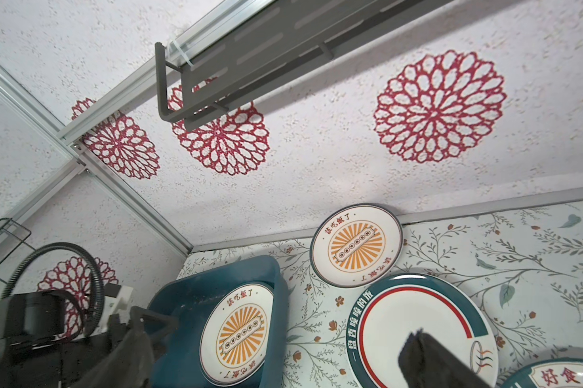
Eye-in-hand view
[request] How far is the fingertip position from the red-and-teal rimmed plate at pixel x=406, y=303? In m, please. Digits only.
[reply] 0.365
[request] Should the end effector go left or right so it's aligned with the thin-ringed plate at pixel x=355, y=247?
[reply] right
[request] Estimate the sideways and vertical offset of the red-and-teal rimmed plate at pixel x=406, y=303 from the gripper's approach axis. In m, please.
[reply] right by 0.185; down by 0.222
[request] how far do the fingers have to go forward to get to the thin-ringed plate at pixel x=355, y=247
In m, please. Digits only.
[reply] 0.351
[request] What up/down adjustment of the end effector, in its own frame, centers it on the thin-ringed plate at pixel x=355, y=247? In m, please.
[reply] down by 0.221
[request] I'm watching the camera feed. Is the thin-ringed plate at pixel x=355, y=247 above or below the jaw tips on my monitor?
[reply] above
